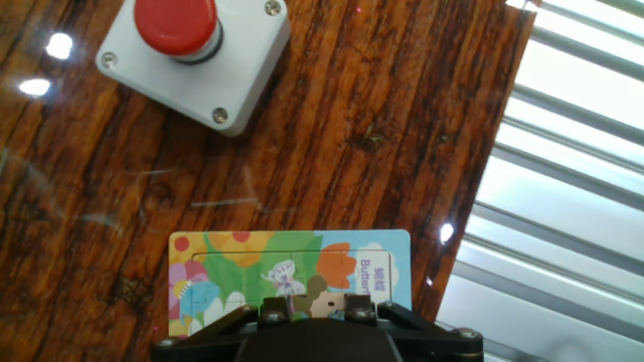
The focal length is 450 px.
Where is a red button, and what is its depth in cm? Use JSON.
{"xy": [175, 23], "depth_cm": 18.8}
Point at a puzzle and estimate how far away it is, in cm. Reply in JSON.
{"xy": [235, 267], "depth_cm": 28.0}
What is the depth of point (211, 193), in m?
0.284
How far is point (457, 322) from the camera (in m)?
0.290
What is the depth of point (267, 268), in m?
0.280
